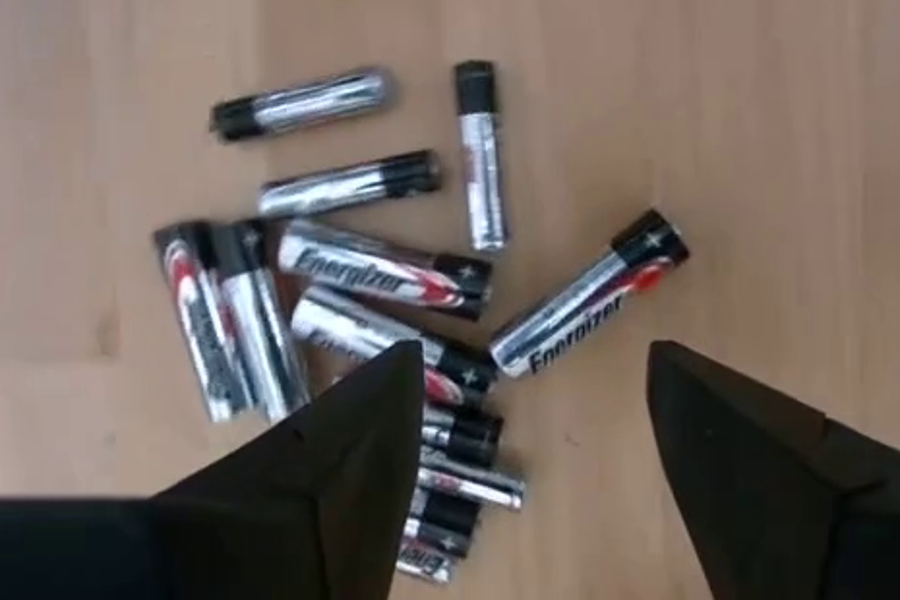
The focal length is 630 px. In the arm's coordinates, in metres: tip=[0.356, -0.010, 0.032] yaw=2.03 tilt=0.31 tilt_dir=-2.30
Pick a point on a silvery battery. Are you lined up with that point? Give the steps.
Silvery battery: pixel (649, 252)
Going straight down, the gripper lands at: (555, 336)
Offset right in the image ~ 0.020 m
Offset up in the image ~ 0.019 m
Image right, in the arm's axes = (cos(yaw), sin(yaw)) = (cos(2.03), sin(2.03)) = (-0.443, 0.896)
Image up, in the arm's axes = (-sin(yaw), cos(yaw)) = (-0.896, -0.443)
Move = offset right * image right + offset up * image up = 0.020 * (-0.443, 0.896) + 0.019 * (-0.896, -0.443) = (-0.026, 0.010) m
Goal = tip + move = (0.356, -0.010) + (-0.026, 0.010) = (0.330, 0.000) m
Length of the move = sqrt((-0.026)**2 + 0.010**2) = 0.028 m
Lined up (within 0.02 m)? 0.028 >= 0.02, so no
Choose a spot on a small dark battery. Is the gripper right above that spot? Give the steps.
Small dark battery: pixel (353, 93)
Going straight down, the gripper lands at: (555, 336)
Offset right in the image ~ -0.046 m
Offset up in the image ~ 0.055 m
Image right, in the arm's axes = (cos(yaw), sin(yaw)) = (cos(2.03), sin(2.03)) = (-0.443, 0.896)
Image up, in the arm's axes = (-sin(yaw), cos(yaw)) = (-0.896, -0.443)
Move = offset right * image right + offset up * image up = -0.046 * (-0.443, 0.896) + 0.055 * (-0.896, -0.443) = (-0.029, -0.066) m
Goal = tip + move = (0.356, -0.010) + (-0.029, -0.066) = (0.327, -0.076) m
Length of the move = sqrt((-0.029)**2 + (-0.066)**2) = 0.072 m
Lined up (within 0.02 m)? 0.072 >= 0.02, so no
